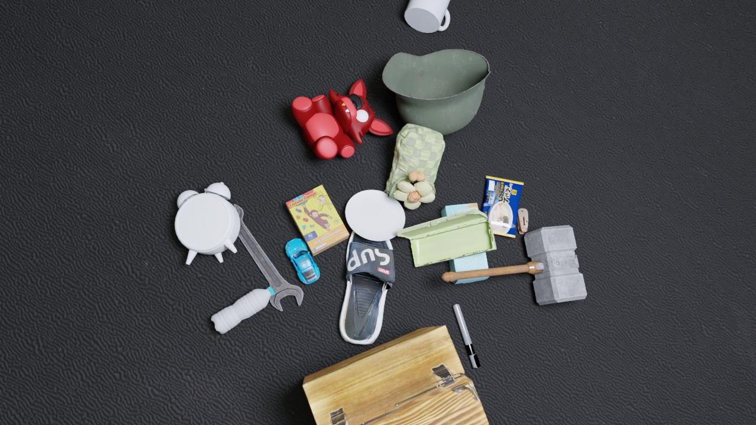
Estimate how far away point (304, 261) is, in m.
1.154
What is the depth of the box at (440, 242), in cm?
114.5
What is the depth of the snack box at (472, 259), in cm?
120.9
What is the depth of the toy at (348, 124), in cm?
121.3
